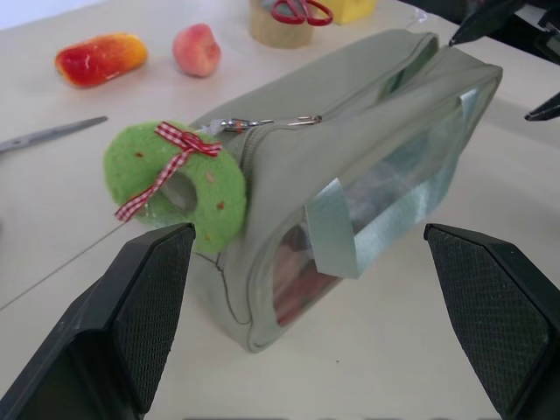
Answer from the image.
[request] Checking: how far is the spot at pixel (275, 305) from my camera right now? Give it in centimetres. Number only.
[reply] 22.0
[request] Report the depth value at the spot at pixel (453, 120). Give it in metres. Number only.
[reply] 0.236
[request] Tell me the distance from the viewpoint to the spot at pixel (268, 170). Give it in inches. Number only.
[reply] 6.3
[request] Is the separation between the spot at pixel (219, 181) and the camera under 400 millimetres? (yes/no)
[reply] yes
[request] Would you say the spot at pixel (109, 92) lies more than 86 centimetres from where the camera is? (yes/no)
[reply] no
